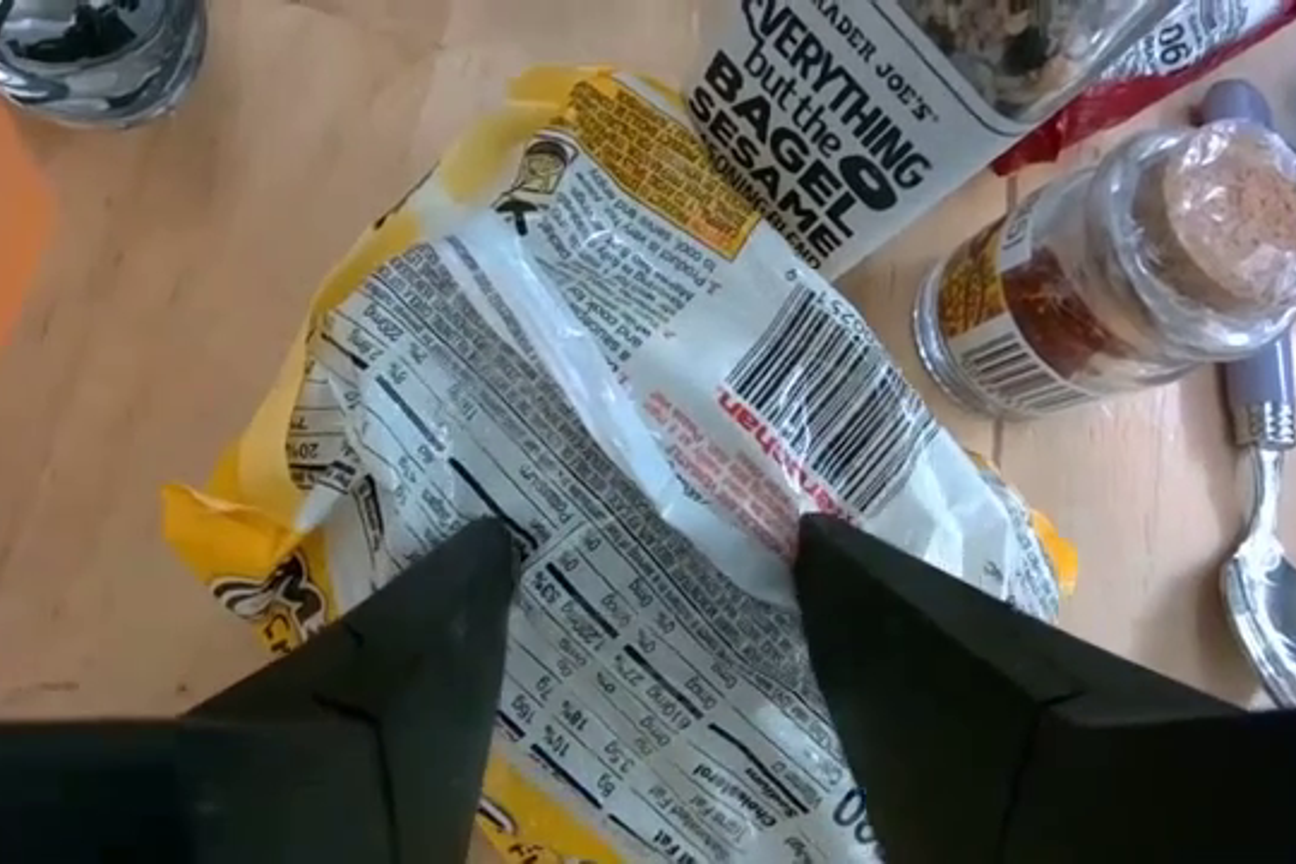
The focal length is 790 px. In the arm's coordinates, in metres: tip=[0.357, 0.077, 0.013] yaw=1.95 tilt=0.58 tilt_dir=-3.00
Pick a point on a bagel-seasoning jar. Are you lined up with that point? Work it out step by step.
Bagel-seasoning jar: pixel (922, 68)
Where the gripper would land: (670, 560)
Gap right in the image ≈ 0.024 m
Gap up in the image ≈ 0.056 m
Image right, in the arm's axes = (cos(yaw), sin(yaw)) = (cos(1.95), sin(1.95)) = (-0.370, 0.929)
Image up, in the arm's axes = (-sin(yaw), cos(yaw)) = (-0.929, -0.370)
Move = gap right × image right + gap up × image up = 0.024 × (-0.370, 0.929) + 0.056 × (-0.929, -0.370) = (-0.061, 0.002) m
Goal = tip + move = (0.357, 0.077) + (-0.061, 0.002) = (0.296, 0.079) m
Distance to move = √((-0.061)² + 0.002²) = 0.061 m
Lined up (within 0.02 m)? 0.061 ≥ 0.02, so no
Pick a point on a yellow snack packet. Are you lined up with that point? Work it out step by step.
Yellow snack packet: pixel (622, 411)
Where the gripper would land: (670, 560)
Gap right in the image ≈ -0.009 m
Gap up in the image ≈ 0.019 m
Image right, in the arm's axes = (cos(yaw), sin(yaw)) = (cos(1.95), sin(1.95)) = (-0.370, 0.929)
Image up, in the arm's axes = (-sin(yaw), cos(yaw)) = (-0.929, -0.370)
Move = gap right × image right + gap up × image up = -0.009 × (-0.370, 0.929) + 0.019 × (-0.929, -0.370) = (-0.014, -0.015) m
Goal = tip + move = (0.357, 0.077) + (-0.014, -0.015) = (0.343, 0.062) m
Distance to move = √((-0.014)² + (-0.015)²) = 0.021 m
Lined up (within 0.02 m)? 0.021 ≥ 0.02, so no
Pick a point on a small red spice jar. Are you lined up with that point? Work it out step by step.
Small red spice jar: pixel (1129, 272)
Where the gripper would land: (670, 560)
Gap right in the image ≈ 0.067 m
Gap up in the image ≈ 0.041 m
Image right, in the arm's axes = (cos(yaw), sin(yaw)) = (cos(1.95), sin(1.95)) = (-0.370, 0.929)
Image up, in the arm's axes = (-sin(yaw), cos(yaw)) = (-0.929, -0.370)
Move = gap right × image right + gap up × image up = 0.067 × (-0.370, 0.929) + 0.041 × (-0.929, -0.370) = (-0.063, 0.047) m
Goal = tip + move = (0.357, 0.077) + (-0.063, 0.047) = (0.294, 0.124) m
Distance to move = √((-0.063)² + 0.047²) = 0.079 m
Lined up (within 0.02 m)? 0.079 ≥ 0.02, so no
